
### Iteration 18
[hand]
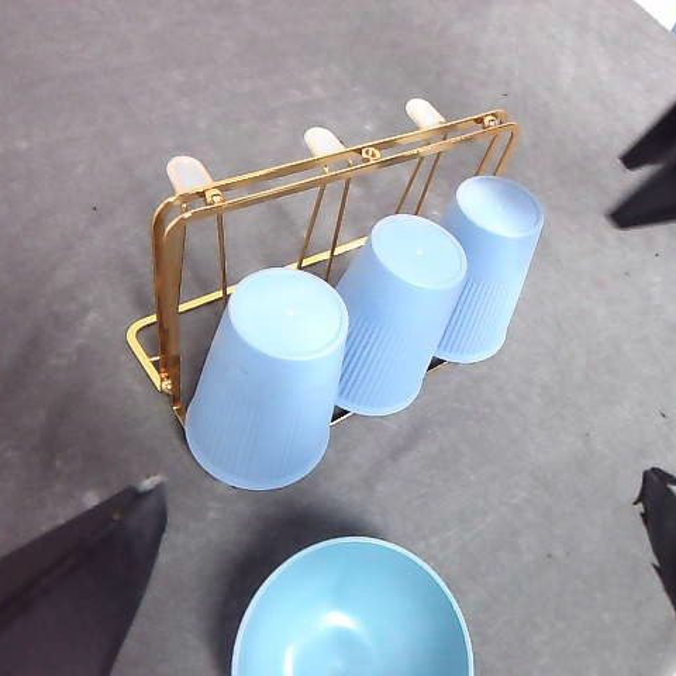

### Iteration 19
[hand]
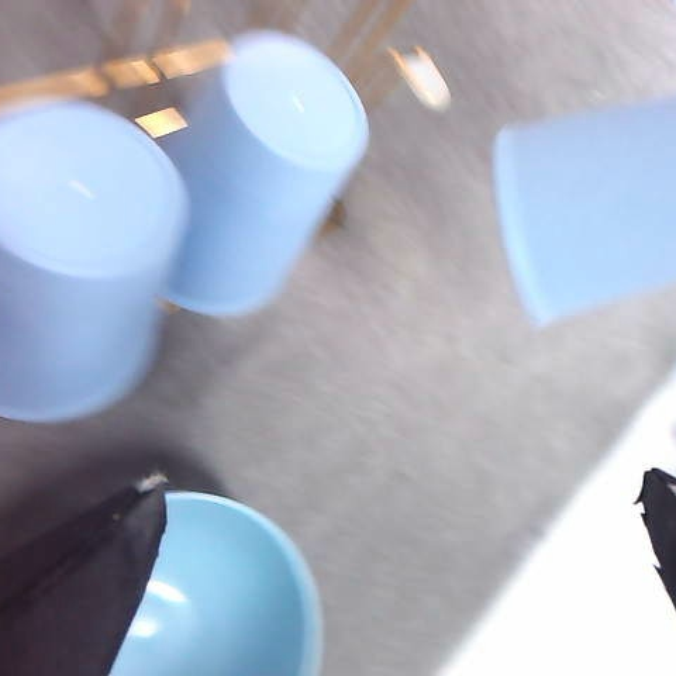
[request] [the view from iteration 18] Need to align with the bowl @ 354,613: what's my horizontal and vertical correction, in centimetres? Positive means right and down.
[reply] (-3.0, 20.5)
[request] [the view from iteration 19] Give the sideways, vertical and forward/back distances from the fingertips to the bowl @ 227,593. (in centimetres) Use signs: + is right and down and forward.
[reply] (-8.2, 14.0, 12.7)
